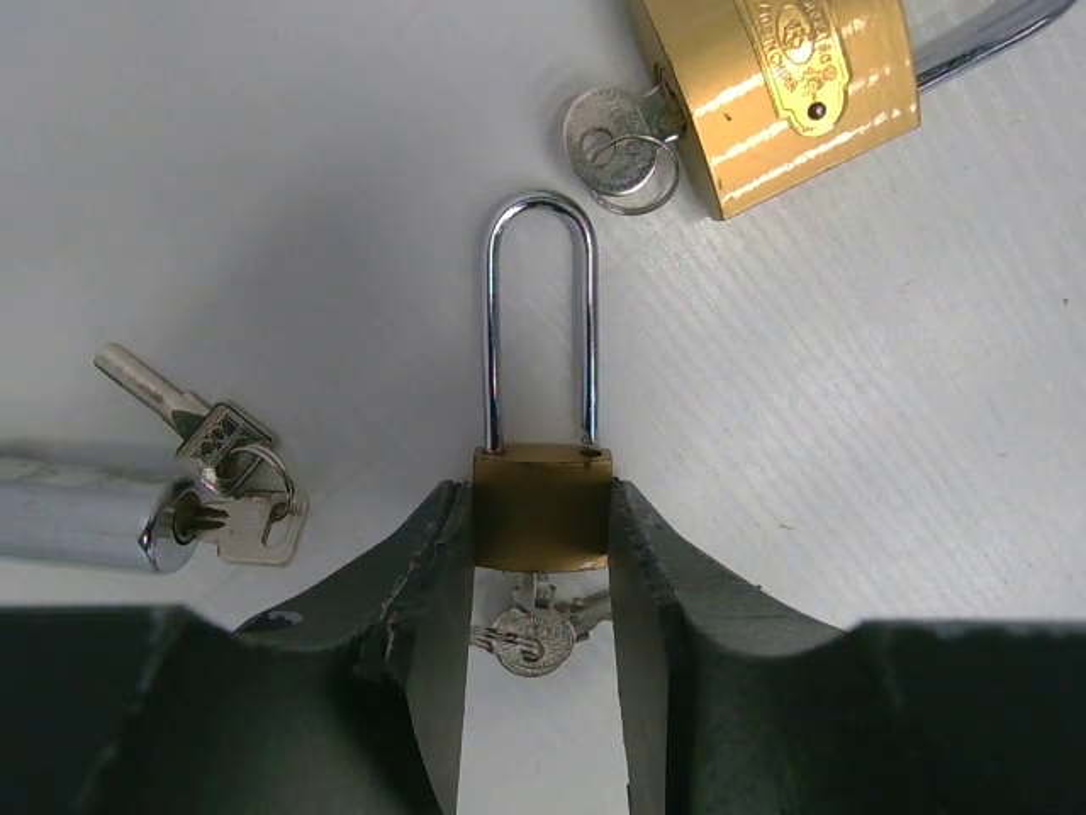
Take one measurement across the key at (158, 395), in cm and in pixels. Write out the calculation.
Physical size ≈ 4.0 cm
Opposite edges: (102, 350), (254, 471)
Apparent size = sqrt((254 - 102)^2 + (471 - 350)^2) = 194 px
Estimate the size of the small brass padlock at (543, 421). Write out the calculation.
Physical size ≈ 7.9 cm
Opposite edges: (543, 192), (543, 571)
Apparent size = 571 - 192 = 379 px
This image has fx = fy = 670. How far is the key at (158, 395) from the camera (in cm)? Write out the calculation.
Depth = focal length * physical size / apparent size = 670 * 4.0 / 194 = 13.8 cm
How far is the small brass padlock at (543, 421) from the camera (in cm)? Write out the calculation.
Depth = focal length * physical size / apparent size = 670 * 7.9 / 379 = 14.0 cm
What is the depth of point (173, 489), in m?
0.140
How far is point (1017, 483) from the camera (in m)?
0.154
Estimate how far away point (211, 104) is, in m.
0.127
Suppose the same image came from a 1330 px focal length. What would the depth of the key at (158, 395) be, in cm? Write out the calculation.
Depth = focal length * physical size / apparent size = 1330 * 4.0 / 194 = 27.4 cm
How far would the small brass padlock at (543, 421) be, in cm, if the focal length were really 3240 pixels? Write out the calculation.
Depth = focal length * physical size / apparent size = 3240 * 7.9 / 379 = 67.5 cm
